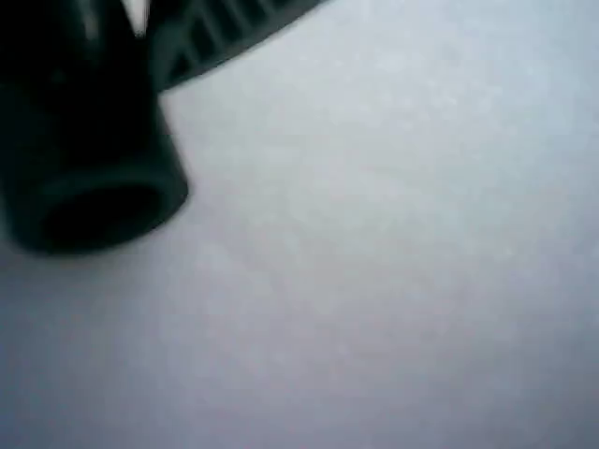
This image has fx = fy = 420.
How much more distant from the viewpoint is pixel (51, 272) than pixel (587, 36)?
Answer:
4.0 cm
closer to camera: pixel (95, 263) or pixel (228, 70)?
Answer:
pixel (228, 70)
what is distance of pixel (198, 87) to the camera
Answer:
11.2 cm
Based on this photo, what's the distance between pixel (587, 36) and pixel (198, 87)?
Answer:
9.6 cm
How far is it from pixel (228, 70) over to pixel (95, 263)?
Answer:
7.7 cm
